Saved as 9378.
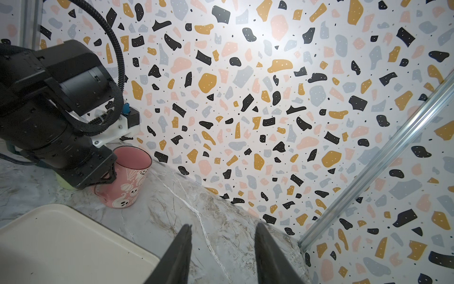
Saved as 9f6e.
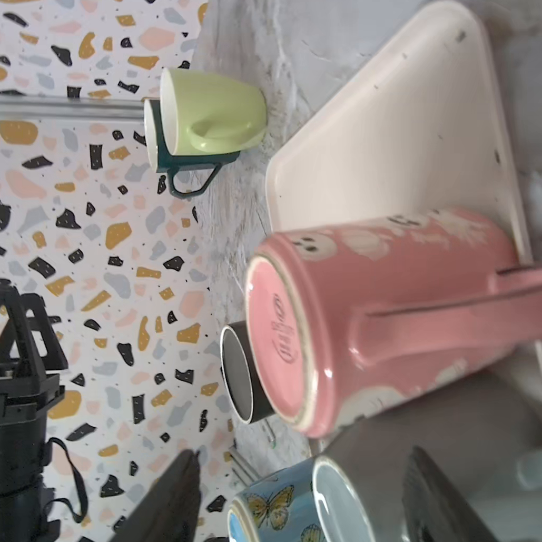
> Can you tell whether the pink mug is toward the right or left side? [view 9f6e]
right
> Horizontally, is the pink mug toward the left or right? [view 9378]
left
